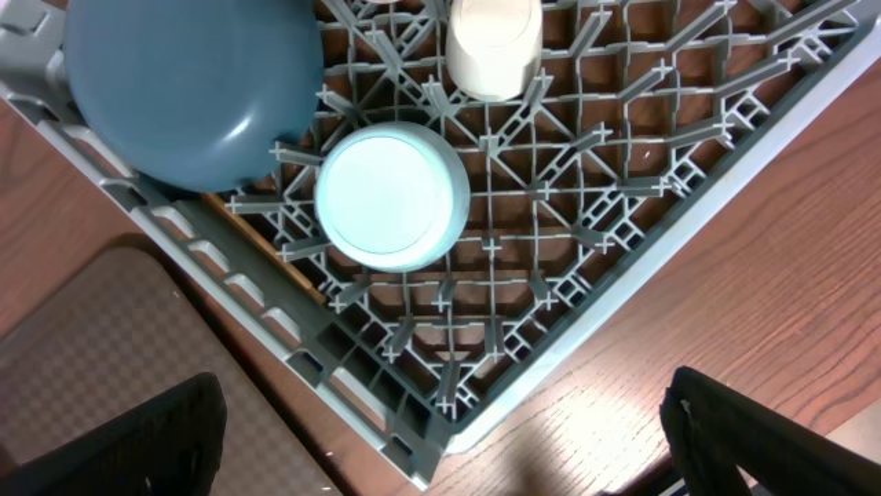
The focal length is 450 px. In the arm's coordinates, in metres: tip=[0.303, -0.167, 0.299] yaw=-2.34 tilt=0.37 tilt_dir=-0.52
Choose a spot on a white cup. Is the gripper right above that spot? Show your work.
White cup: at (393, 192)
Going straight down, the gripper lands at: (472, 261)
Gap right in the image ~ -0.053 m
Gap up in the image ~ 0.057 m
Image right, in the arm's axes = (cos(yaw), sin(yaw)) = (cos(-2.34), sin(-2.34)) = (-0.696, -0.718)
Image up, in the arm's axes = (-sin(yaw), cos(yaw)) = (0.718, -0.696)
Move = gap right * image right + gap up * image up = -0.053 * (-0.696, -0.718) + 0.057 * (0.718, -0.696) = (0.078, -0.002) m
New position = tip + move = (0.303, -0.167) + (0.078, -0.002) = (0.381, -0.169) m
Length of the move = sqrt(0.078**2 + (-0.002)**2) = 0.078 m
Lined up (within 0.02 m)? 0.078 >= 0.02, so no
